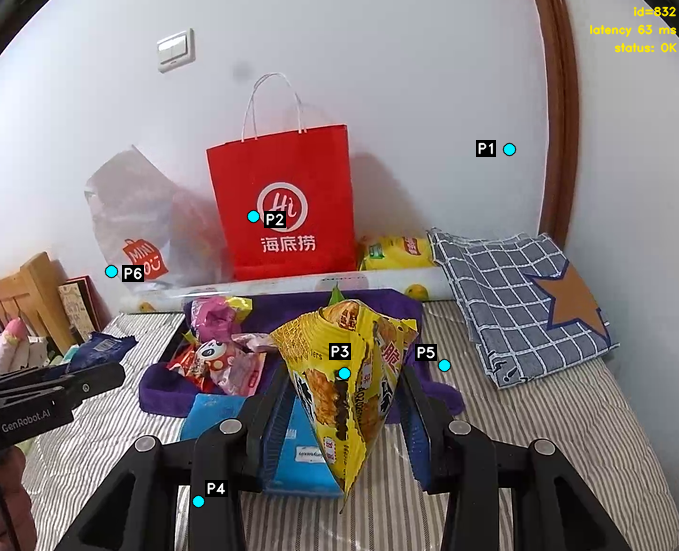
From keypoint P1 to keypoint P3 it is 63.1cm.
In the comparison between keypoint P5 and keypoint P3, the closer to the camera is keypoint P3.
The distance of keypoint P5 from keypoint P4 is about 35.3cm.
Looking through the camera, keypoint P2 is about 46.7cm away.
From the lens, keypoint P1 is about 50.5cm away.
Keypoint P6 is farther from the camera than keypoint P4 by 60.7cm.
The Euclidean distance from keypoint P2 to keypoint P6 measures 54.4cm.
